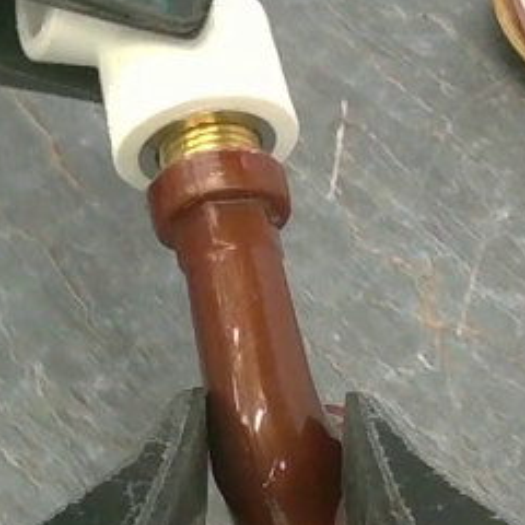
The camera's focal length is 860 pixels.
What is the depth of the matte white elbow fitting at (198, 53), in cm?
17.4
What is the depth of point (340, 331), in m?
0.371
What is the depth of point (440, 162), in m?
0.436
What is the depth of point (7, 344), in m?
0.335
